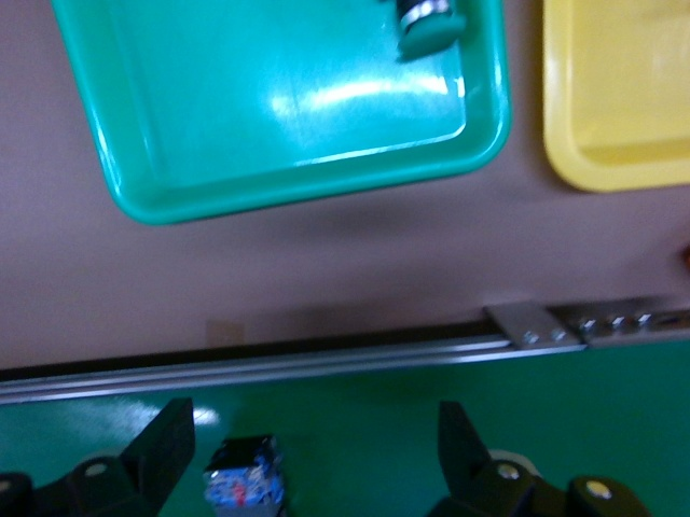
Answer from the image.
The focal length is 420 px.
**If someone accidentally deleted half the image and the part of the green tray located at 226,107 survived, which half went, right or left?**
right

**If the yellow tray located at 617,54 were pushed directly toward the centre of the photo, which way would it move in the image, right or left?**
left

